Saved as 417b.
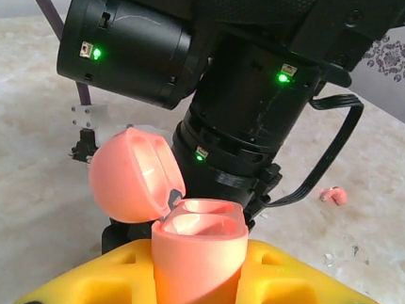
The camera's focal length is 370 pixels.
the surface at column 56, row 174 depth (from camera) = 35.3 centimeters
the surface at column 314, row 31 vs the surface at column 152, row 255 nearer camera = the surface at column 152, row 255
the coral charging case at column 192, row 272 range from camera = 7.4 centimeters
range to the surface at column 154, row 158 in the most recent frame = 8.6 centimeters
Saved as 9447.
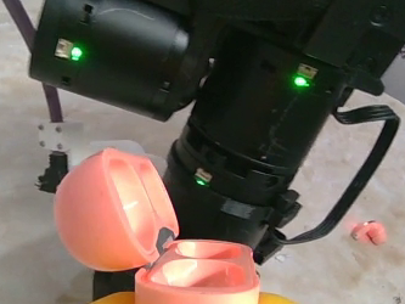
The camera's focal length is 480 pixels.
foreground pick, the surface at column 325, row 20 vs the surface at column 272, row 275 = the surface at column 325, row 20
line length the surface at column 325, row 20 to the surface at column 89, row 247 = 10.8 centimeters
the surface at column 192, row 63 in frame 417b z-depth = 16.1 centimeters
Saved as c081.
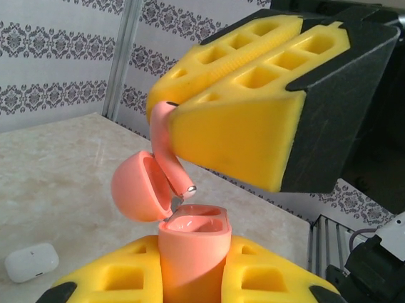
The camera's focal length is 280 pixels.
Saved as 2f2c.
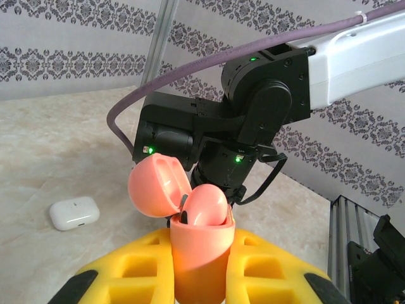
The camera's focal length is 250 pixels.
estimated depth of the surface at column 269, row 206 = 54.2 centimeters
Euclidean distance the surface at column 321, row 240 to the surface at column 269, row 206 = 12.1 centimeters
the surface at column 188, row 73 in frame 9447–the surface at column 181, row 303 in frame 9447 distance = 11.6 centimeters
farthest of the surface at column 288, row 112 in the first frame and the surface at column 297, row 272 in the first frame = the surface at column 288, row 112 in the first frame
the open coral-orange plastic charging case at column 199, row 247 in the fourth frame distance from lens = 7.3 centimeters
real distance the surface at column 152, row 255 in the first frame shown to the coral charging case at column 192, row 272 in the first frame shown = 1.2 centimeters
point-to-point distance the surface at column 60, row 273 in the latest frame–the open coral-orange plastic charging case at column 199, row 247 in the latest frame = 28.1 centimeters
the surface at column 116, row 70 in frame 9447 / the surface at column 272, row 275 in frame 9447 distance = 25.1 centimeters
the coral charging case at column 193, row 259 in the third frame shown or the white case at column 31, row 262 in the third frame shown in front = the coral charging case
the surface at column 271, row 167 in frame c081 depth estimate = 8.2 centimeters
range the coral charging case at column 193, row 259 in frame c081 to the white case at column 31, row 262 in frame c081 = 36.6 centimeters
